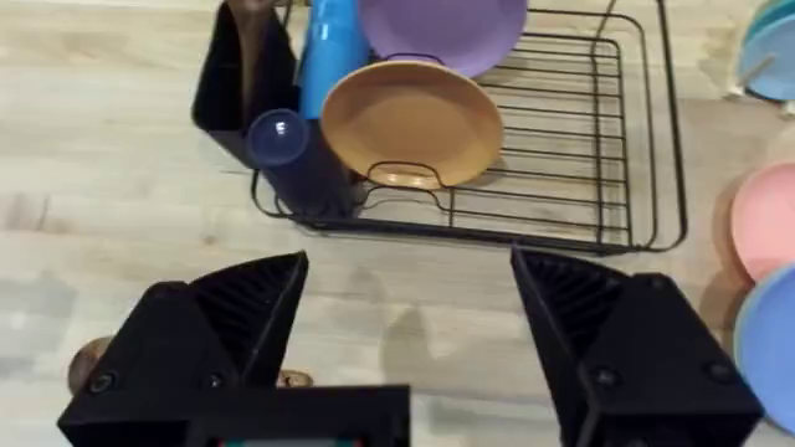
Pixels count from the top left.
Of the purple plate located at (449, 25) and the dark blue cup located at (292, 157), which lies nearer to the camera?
dark blue cup
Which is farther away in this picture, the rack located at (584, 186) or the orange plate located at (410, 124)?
rack
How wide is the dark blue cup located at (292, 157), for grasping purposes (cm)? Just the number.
5.8
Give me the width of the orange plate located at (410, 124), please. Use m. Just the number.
0.173
